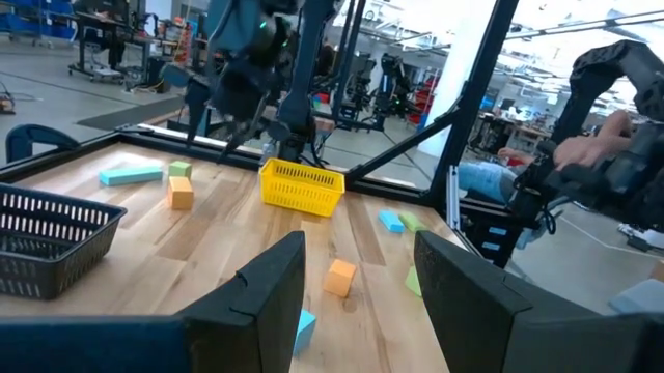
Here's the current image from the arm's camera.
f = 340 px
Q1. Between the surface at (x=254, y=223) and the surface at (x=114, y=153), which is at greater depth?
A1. The surface at (x=114, y=153).

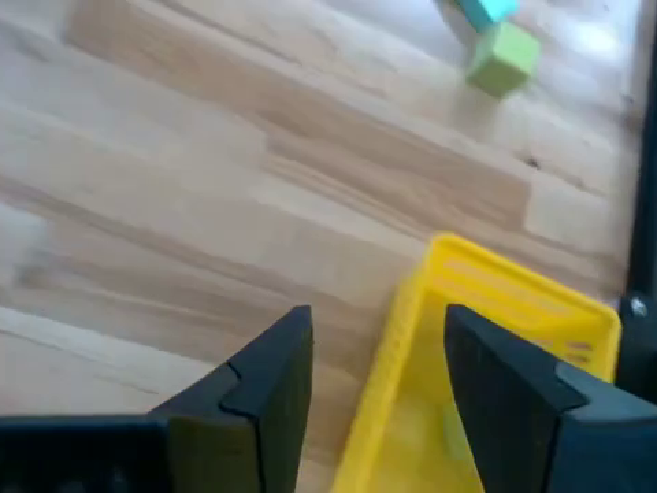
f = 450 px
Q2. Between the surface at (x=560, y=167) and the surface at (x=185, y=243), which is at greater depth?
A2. The surface at (x=560, y=167).

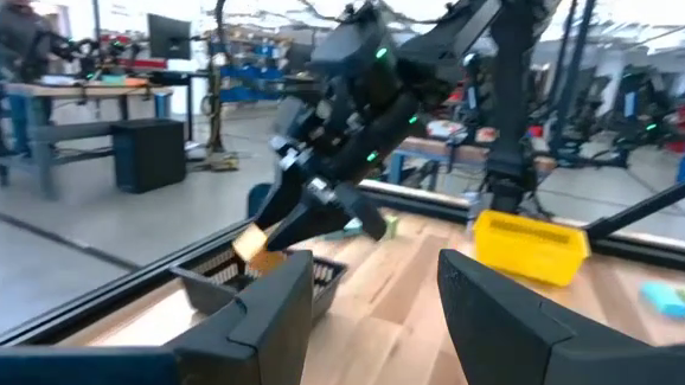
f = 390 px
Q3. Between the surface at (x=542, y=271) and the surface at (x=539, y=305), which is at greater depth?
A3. The surface at (x=542, y=271).

